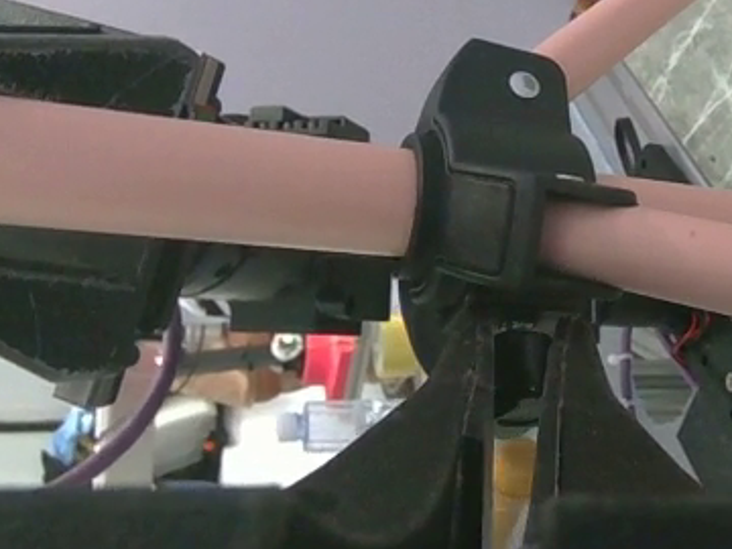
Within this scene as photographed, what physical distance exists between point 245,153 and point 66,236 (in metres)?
0.055

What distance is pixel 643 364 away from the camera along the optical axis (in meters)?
0.553

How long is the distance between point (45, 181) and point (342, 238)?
0.042 meters

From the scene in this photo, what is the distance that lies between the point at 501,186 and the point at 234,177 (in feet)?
0.130

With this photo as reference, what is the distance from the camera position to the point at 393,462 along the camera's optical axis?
8.5cm

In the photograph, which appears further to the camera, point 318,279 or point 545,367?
point 318,279

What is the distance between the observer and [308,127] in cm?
32.5

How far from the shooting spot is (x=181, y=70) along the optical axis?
18.0 centimetres

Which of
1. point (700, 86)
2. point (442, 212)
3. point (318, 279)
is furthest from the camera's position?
point (700, 86)

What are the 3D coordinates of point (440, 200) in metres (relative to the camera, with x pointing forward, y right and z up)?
(0.140, 0.012, 0.012)

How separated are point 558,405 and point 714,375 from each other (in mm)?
404

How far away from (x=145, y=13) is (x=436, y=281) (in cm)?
57.5

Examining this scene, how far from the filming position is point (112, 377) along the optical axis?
0.659 ft

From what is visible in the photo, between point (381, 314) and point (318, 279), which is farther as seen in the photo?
point (381, 314)

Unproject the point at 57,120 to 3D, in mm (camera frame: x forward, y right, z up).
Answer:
(135, -42, 22)

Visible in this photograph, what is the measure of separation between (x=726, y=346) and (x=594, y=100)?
25.6 centimetres

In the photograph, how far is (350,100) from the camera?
721mm

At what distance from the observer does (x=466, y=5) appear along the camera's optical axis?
0.677 metres

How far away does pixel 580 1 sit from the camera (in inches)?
26.73

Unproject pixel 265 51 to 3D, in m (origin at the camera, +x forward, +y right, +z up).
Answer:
(0.688, -0.072, 0.168)

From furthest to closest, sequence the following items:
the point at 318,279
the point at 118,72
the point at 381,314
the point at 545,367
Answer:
1. the point at 381,314
2. the point at 318,279
3. the point at 118,72
4. the point at 545,367

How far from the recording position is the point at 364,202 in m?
0.142
